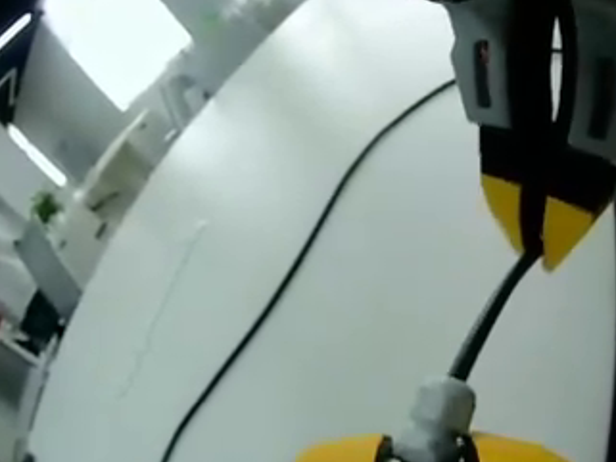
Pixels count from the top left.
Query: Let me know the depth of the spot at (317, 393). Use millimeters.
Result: About 294 mm.
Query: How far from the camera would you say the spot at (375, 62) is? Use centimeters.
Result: 63.1 cm or so.
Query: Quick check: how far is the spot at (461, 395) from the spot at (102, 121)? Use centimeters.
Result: The distance is about 490.1 cm.
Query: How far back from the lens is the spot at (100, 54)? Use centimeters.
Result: It's 343.3 cm away.
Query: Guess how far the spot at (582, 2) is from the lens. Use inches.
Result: The depth is 3.1 in.
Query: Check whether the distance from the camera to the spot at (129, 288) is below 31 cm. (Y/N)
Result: N
